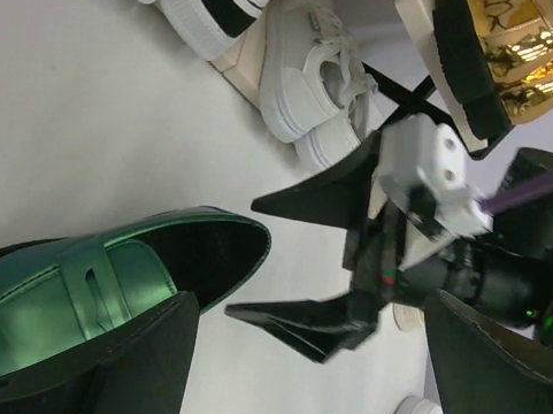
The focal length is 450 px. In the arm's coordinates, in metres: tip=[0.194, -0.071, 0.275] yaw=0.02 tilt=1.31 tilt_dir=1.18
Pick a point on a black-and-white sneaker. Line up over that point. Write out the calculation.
Black-and-white sneaker: pixel (210, 5)
Going straight down, the gripper lands at: (27, 319)
Offset right in the picture ≈ 0.100 m
Offset up in the picture ≈ 0.270 m
Picture right, in the arm's axes = (cos(yaw), sin(yaw)) = (cos(0.02), sin(0.02)) = (1.000, 0.020)
Picture up, in the arm's axes = (-sin(yaw), cos(yaw)) = (-0.020, 1.000)
Move = offset right × picture right + offset up × picture up = 0.100 × (1.000, 0.020) + 0.270 × (-0.020, 1.000) = (0.095, 0.272) m
Target = tip + move = (0.194, -0.071) + (0.095, 0.272) = (0.289, 0.201) m
Length of the move = √(0.095² + 0.272²) = 0.288 m
Lined up before moving (within 0.02 m)? 0.288 ≥ 0.02, so no
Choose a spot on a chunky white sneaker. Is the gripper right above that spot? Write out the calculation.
Chunky white sneaker: pixel (307, 82)
Going straight down, the gripper lands at: (27, 319)
Offset right in the picture ≈ 0.234 m
Offset up in the picture ≈ 0.261 m
Picture right, in the arm's axes = (cos(yaw), sin(yaw)) = (cos(0.02), sin(0.02)) = (1.000, 0.020)
Picture up, in the arm's axes = (-sin(yaw), cos(yaw)) = (-0.020, 1.000)
Move = offset right × picture right + offset up × picture up = 0.234 × (1.000, 0.020) + 0.261 × (-0.020, 1.000) = (0.229, 0.266) m
Target = tip + move = (0.194, -0.071) + (0.229, 0.266) = (0.423, 0.195) m
Length of the move = √(0.229² + 0.266²) = 0.351 m
Lined up (within 0.02 m)? 0.351 ≥ 0.02, so no
